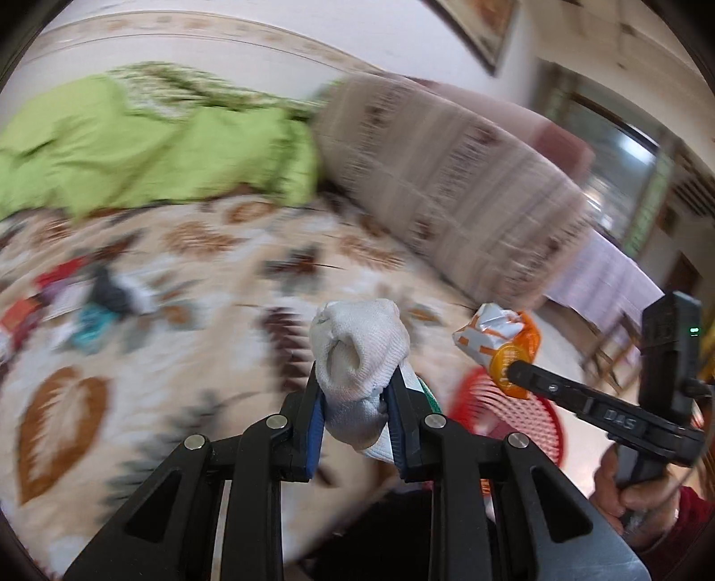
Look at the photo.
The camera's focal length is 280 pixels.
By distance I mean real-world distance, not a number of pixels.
How far do you reckon the spot at pixel column 196, row 323 is from the spot at pixel column 542, row 278? Answer in a sentence. The distance separating the spot at pixel column 196, row 323 and the spot at pixel column 542, row 278 is roughly 54.6cm.
Which has the lower depth value, the spot at pixel column 444, row 446 or the spot at pixel column 443, row 279? Answer in a sentence. Between the spot at pixel column 444, row 446 and the spot at pixel column 443, row 279, the one that comes first in depth is the spot at pixel column 444, row 446.
Depth estimate for the spot at pixel column 458, row 445, please. Answer in a sentence. Relative to the camera, the spot at pixel column 458, row 445 sits at a depth of 6.5cm.
Tell me the distance from the camera to the spot at pixel column 542, row 278. Answer in a sentence. The z-distance from the camera to the spot at pixel column 542, row 278 is 41.5cm.
If you stretched a string from the spot at pixel column 458, row 445 straight to the spot at pixel column 444, row 446, how long would it be? Answer in a sentence. Between the spot at pixel column 458, row 445 and the spot at pixel column 444, row 446, the distance is 0.4cm.
